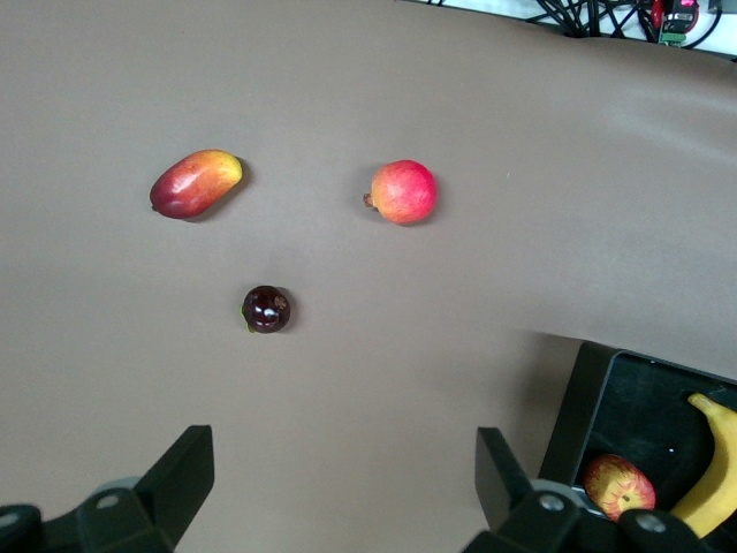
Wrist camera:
**What is the distance between the camera and the spot at (602, 60)?**
55.1 cm.

**What is the distance between the camera and the spot at (126, 533)?**
8.8 cm.

**What is the distance between the camera and the spot at (559, 525)?**
9.6 cm.

**What is the distance between the camera and the spot at (226, 20)?**
57.9 cm.

**What is the distance between the camera and the spot at (613, 517)?**
51.7 cm.

**What is the distance between the camera and the spot at (333, 434)?**
60.5 cm.

**I'd like the distance from the camera to the spot at (337, 91).**
57.5 cm.

**Kindly provide the distance between the spot at (126, 533) and the spot at (613, 517).**
58.7 cm.

